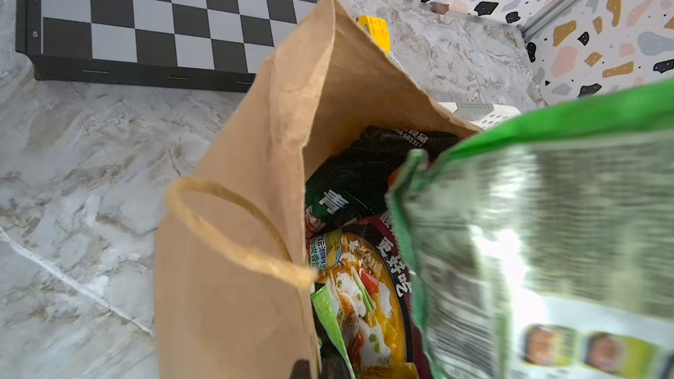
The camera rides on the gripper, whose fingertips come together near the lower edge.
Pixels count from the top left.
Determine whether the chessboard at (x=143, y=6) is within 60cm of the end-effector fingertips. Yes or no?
Yes.
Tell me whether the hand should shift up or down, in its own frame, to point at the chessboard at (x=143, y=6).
Up.
